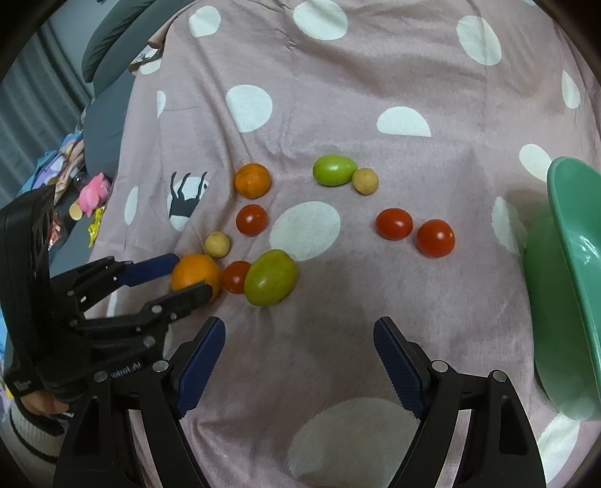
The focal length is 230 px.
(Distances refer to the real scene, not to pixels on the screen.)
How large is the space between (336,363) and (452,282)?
0.097m

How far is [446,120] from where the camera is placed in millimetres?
211

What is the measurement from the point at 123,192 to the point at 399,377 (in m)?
0.499

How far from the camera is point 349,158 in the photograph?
218mm

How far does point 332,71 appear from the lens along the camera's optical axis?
0.220m

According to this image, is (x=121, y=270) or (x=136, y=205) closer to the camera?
(x=121, y=270)

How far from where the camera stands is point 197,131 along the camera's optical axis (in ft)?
0.839

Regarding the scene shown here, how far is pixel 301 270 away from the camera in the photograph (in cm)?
19.0

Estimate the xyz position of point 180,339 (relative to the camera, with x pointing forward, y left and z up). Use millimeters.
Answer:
(170, 101, -70)

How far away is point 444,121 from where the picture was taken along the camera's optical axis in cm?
21.2

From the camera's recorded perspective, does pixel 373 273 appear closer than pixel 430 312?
No

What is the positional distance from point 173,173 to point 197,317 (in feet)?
0.641

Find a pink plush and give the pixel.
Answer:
(94, 193)

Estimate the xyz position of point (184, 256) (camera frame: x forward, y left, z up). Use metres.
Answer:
(0.192, 0.104, 0.000)

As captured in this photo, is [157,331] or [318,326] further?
[318,326]

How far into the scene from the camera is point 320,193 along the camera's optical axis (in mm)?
236

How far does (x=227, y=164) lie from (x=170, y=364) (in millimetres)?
234

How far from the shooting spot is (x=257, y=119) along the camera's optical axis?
0.812ft
